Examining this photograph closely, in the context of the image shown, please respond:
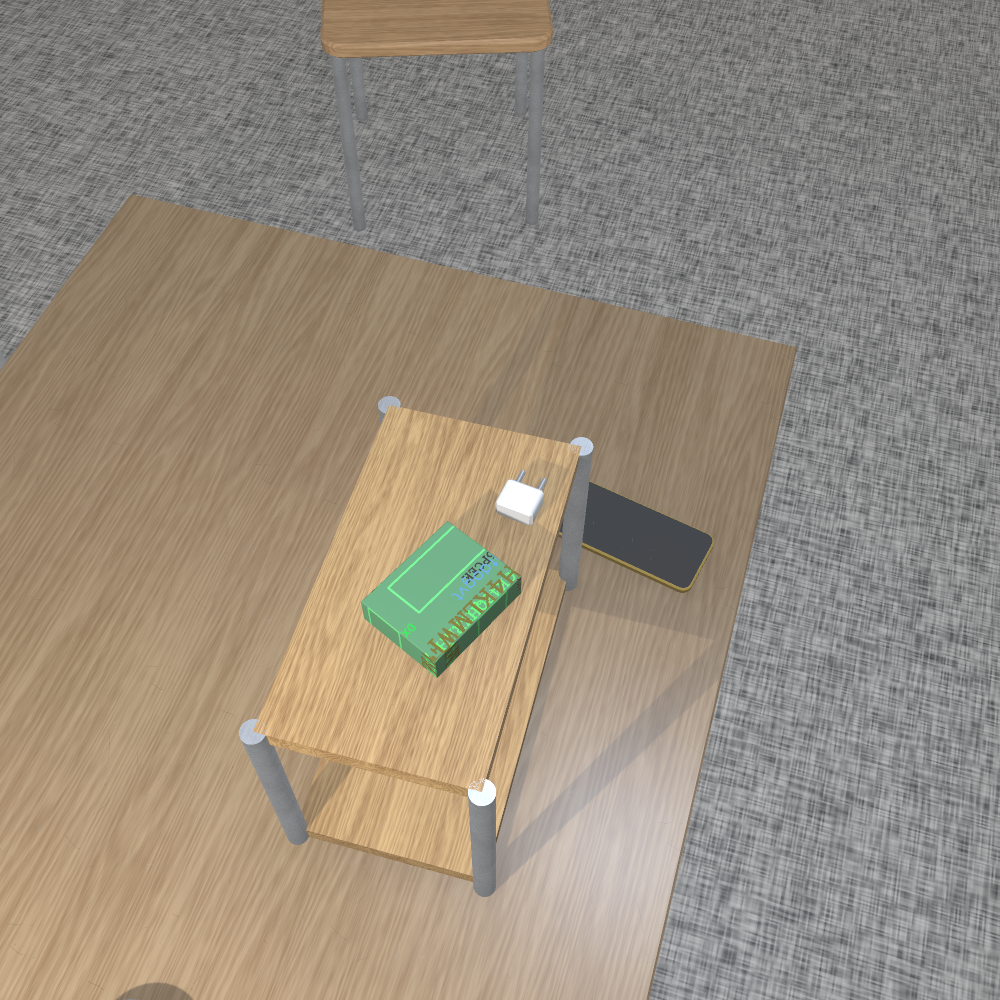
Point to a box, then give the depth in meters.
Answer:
(441, 598), 0.846 meters

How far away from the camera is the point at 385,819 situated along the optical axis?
0.993 m

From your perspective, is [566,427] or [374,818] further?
[566,427]

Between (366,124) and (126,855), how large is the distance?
6.880ft

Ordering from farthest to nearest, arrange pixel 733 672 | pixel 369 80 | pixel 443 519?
pixel 369 80
pixel 733 672
pixel 443 519

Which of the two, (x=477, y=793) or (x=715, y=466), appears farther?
(x=715, y=466)

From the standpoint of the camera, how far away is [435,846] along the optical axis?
0.980m

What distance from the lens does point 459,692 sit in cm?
83.3

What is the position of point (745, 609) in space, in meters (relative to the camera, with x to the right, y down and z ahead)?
(0.425, 0.190, 1.975)

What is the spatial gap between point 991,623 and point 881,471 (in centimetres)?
34.6

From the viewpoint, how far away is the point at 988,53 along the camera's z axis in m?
2.874

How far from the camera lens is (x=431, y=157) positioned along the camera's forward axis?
8.675ft

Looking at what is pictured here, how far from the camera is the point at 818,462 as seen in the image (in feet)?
7.065

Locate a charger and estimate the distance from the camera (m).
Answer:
(520, 500), 0.907 m

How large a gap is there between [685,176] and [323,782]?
1.968 meters

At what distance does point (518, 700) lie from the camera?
3.466ft

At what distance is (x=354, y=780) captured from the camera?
1.013m

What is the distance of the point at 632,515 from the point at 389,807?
392 millimetres

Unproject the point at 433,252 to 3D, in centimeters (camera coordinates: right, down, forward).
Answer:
(-14.4, -53.6, 246.8)
